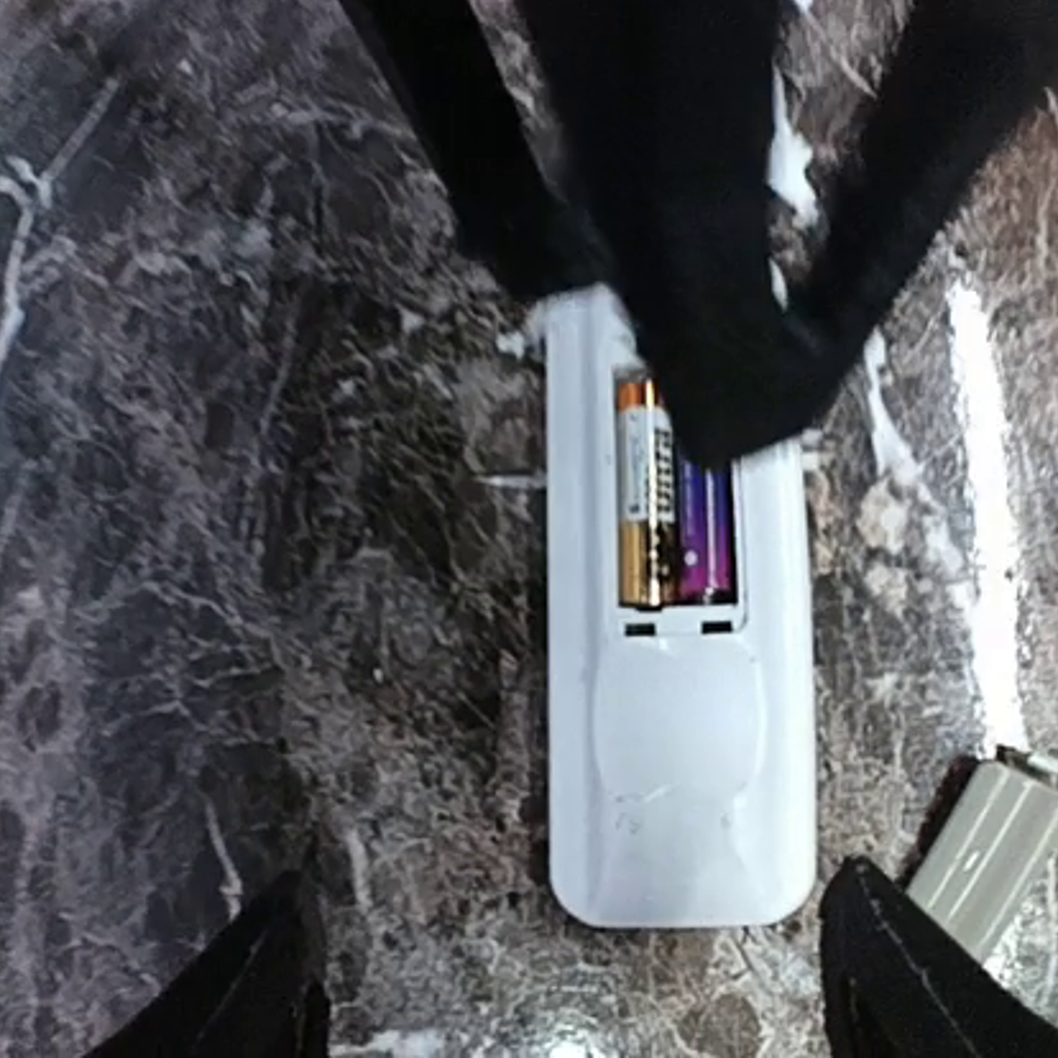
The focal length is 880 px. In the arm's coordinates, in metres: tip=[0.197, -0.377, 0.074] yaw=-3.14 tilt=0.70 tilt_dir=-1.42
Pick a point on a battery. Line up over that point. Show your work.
Battery: pixel (647, 545)
Spot straight below the gripper: (613, 838)
Gap right in the picture ≈ 0.007 m
Gap up in the picture ≈ 0.052 m
Picture right, in the arm's axes = (cos(yaw), sin(yaw)) = (cos(-3.14), sin(-3.14)) = (-1.000, -0.002)
Picture up, in the arm's axes = (-sin(yaw), cos(yaw)) = (0.002, -1.000)
Move = gap right × picture right + gap up × picture up = 0.007 × (-1.000, -0.002) + 0.052 × (0.002, -1.000) = (-0.007, -0.052) m
New position = tip + move = (0.197, -0.377) + (-0.007, -0.052) = (0.190, -0.429) m
Distance to move = √((-0.007)² + (-0.052)²) = 0.052 m
Lined up before moving (within 0.02 m)? 0.052 ≥ 0.02, so no
